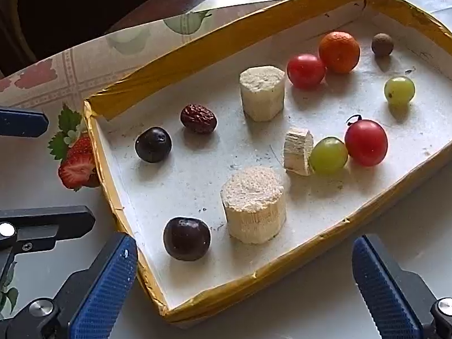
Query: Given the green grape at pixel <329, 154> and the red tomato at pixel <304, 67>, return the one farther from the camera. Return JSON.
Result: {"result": "red tomato"}
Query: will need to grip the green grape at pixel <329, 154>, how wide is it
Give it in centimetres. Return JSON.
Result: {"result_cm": 2.5}
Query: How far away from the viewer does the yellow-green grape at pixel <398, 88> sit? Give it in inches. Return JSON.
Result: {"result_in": 9.9}
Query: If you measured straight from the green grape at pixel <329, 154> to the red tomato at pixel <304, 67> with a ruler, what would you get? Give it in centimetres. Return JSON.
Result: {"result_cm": 8.7}
